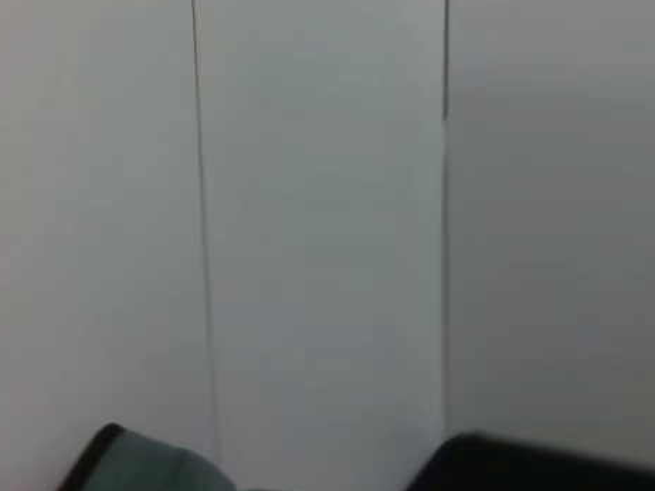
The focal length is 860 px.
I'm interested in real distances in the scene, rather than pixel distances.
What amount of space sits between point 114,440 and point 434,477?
0.496 m

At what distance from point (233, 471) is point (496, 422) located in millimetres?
408

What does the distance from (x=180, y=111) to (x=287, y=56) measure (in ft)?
0.379

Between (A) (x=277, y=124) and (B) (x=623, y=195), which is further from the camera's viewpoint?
(B) (x=623, y=195)

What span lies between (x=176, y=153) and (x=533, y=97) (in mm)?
435

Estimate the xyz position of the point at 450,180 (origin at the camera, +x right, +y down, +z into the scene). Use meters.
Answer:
(0.117, -0.062, 0.829)

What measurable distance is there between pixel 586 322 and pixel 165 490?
54.3cm

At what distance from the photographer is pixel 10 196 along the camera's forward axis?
0.358 m

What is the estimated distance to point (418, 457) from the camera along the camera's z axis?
2.798 feet

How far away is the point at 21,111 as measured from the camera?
35.8 centimetres

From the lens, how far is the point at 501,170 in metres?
0.812

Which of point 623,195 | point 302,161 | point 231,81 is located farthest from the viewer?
point 623,195

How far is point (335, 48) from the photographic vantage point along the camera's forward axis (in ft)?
1.974

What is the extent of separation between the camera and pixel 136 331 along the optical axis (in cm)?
44.2

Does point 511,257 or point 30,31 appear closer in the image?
point 30,31

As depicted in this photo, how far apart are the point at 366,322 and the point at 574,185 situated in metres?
0.243

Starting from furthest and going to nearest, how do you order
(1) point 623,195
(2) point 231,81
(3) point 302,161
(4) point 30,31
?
1. (1) point 623,195
2. (3) point 302,161
3. (2) point 231,81
4. (4) point 30,31

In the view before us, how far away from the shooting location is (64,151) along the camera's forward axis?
0.382 meters

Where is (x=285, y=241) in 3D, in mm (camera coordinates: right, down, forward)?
(-28, -2, 570)

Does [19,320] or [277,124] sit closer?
[19,320]

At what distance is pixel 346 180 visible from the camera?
2.106 feet

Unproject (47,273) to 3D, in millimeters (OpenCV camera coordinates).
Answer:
(-124, 12, 381)

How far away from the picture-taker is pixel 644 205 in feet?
2.564
